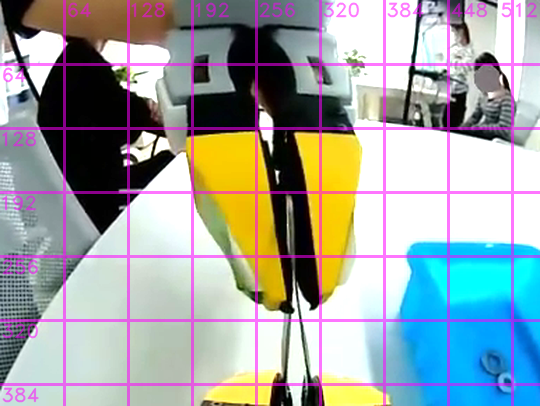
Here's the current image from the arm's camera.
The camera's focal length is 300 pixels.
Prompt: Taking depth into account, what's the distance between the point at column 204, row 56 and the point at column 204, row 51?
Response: 0.4 centimeters

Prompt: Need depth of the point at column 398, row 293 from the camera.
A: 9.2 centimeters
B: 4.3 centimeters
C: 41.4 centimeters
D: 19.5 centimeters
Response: D

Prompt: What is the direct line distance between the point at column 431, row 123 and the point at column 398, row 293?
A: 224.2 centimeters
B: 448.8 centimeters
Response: A

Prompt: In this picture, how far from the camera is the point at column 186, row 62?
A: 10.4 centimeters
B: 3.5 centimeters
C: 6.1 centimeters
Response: A

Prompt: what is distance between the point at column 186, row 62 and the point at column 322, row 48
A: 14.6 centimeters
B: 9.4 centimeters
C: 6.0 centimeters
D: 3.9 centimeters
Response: C

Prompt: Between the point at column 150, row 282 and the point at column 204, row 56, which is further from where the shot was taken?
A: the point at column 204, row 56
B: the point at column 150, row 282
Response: B

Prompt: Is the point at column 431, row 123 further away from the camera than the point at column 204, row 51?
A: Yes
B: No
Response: A

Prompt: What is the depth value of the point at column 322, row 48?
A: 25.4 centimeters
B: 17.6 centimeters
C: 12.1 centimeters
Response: C

